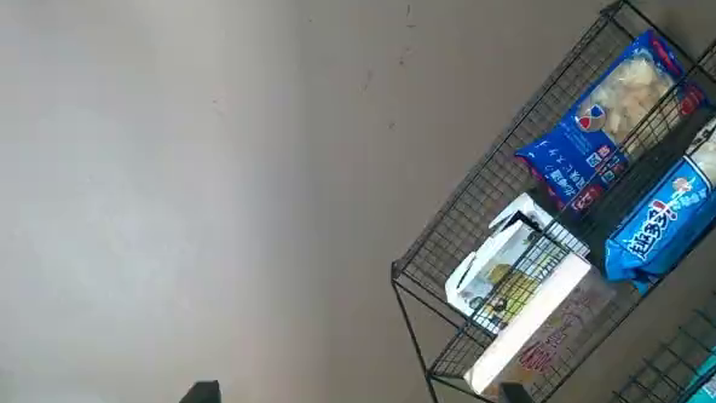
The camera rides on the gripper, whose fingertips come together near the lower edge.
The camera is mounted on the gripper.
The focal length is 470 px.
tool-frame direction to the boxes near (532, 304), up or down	down
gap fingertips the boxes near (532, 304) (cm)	29.2
